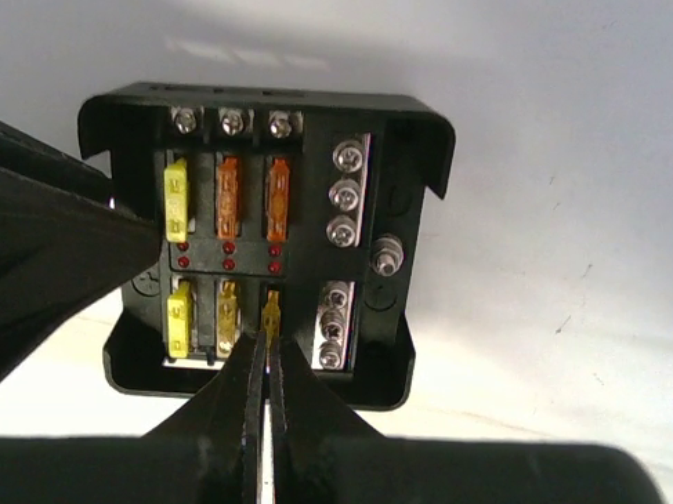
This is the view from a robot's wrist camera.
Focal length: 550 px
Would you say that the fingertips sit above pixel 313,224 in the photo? no
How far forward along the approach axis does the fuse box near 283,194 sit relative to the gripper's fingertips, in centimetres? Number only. 2.4
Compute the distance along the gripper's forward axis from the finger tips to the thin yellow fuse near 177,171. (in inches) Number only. 1.0
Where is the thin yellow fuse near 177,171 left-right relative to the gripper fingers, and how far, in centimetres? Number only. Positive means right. -1.9
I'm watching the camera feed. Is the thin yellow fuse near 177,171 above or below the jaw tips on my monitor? above
